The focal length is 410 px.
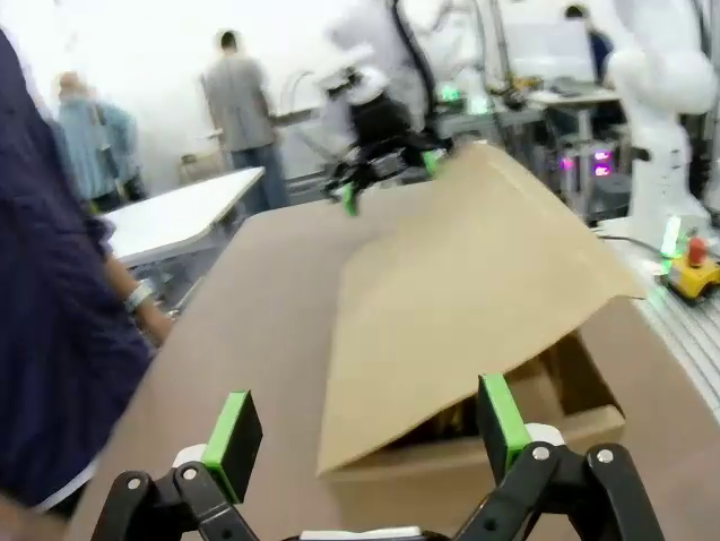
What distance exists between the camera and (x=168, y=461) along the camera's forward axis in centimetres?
33.8

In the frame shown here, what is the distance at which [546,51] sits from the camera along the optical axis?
6.499 ft

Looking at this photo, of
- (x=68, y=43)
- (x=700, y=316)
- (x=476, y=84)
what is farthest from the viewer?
(x=68, y=43)

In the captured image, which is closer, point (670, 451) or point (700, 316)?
point (670, 451)

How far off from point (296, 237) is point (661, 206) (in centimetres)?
68.7

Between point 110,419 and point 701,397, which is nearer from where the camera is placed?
point 701,397

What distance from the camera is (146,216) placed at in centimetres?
113.1

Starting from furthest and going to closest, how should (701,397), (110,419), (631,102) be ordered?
(631,102), (110,419), (701,397)

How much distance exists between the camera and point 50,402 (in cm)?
32.3

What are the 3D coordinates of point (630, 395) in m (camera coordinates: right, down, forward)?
(0.237, 0.109, 0.294)

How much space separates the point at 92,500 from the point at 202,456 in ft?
1.09

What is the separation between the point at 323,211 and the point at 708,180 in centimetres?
263.9

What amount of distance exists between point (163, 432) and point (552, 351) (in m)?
0.39

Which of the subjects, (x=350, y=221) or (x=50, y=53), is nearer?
(x=350, y=221)

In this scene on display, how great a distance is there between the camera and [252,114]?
2.64 meters

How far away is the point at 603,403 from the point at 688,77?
58.5 centimetres

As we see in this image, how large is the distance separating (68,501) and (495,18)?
9.531 feet

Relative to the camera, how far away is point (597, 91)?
193.4cm

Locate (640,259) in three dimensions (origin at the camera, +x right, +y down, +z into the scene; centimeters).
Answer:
(54.2, -2.3, 66.5)

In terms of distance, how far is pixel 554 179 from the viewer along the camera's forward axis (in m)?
2.27

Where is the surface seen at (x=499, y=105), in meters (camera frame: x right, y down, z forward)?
(0.792, -0.941, 2.124)

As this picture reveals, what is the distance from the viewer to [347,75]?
43.0cm

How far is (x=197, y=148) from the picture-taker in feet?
10.77
